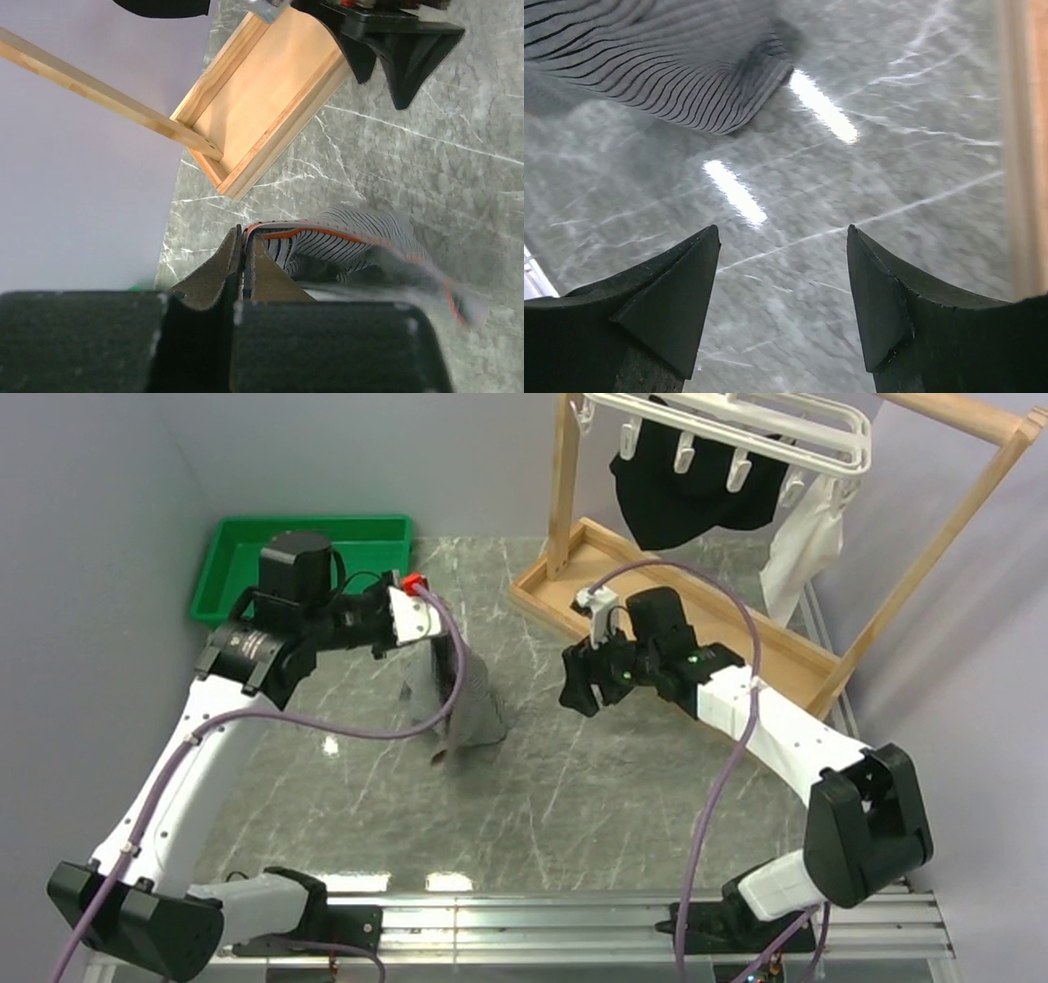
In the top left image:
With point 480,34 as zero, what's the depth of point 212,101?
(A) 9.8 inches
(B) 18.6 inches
(A) 9.8 inches
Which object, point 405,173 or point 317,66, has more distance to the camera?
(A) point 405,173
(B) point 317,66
(B) point 317,66
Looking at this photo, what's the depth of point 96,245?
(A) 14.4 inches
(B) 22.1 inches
(B) 22.1 inches
